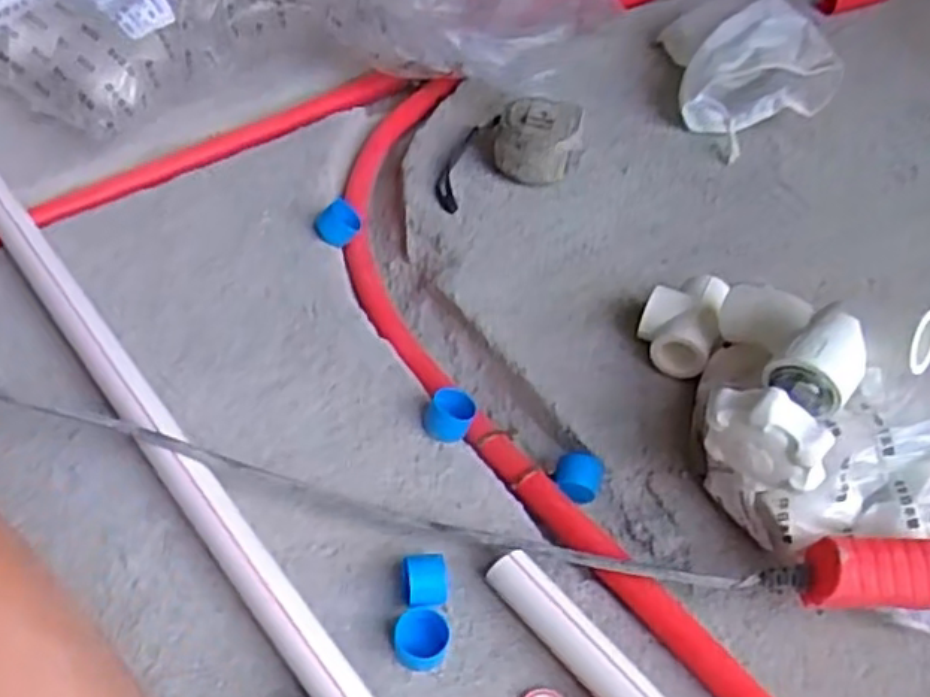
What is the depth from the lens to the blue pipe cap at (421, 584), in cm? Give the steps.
Opposite edges: (427, 554), (427, 608)
Actual span across the view ≈ 2.9 cm
Span in pixels = 608 - 554 = 54 px
Focal length ≈ 880 px
Depth = focal length × actual span / span in pixels = 880 × 2.9 / 54 = 47.3 cm
